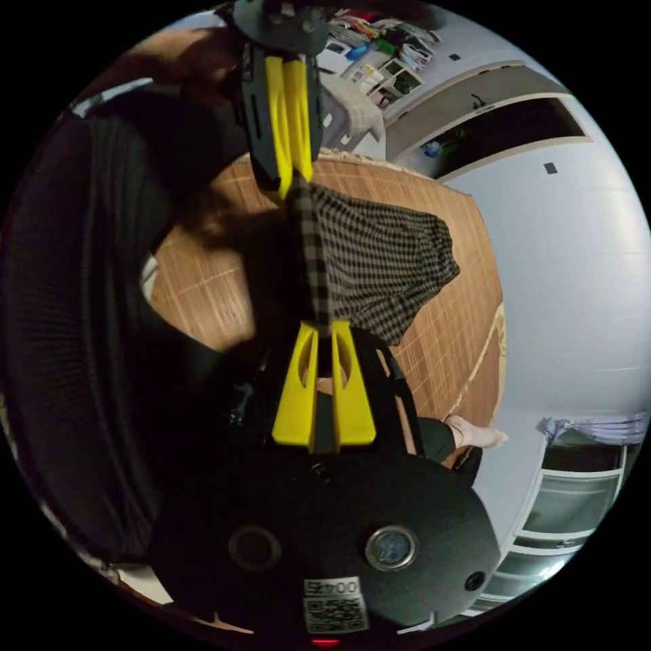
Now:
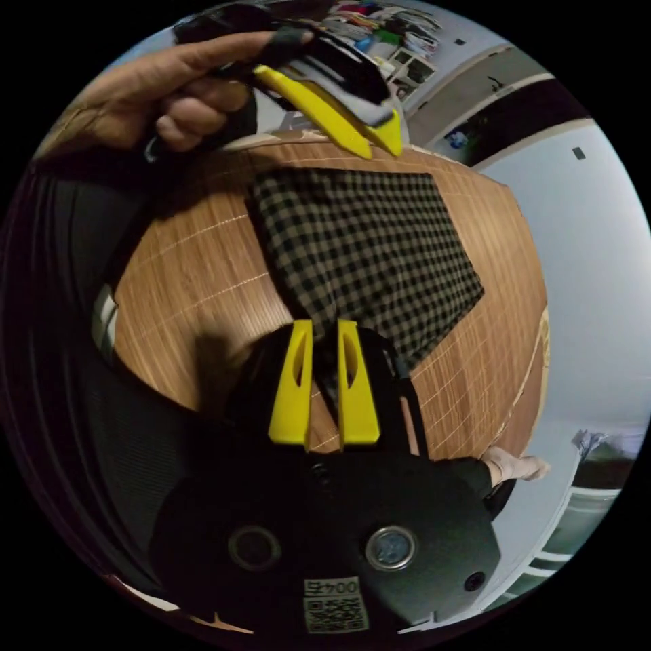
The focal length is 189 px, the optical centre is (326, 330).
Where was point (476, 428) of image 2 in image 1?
[435, 391]
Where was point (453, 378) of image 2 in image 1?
[408, 343]
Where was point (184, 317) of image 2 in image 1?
[204, 272]
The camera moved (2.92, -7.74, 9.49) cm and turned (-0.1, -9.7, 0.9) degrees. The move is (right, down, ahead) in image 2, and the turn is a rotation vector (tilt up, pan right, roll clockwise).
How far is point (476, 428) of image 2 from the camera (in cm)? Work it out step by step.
Match in image 1: (435, 391)
Lens distortion: too large to triangulate
Depth by eye: about 42.0 cm
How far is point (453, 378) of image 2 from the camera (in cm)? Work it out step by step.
Match in image 1: (408, 343)
Lens distortion: too large to triangulate
Depth by eye: about 36.8 cm
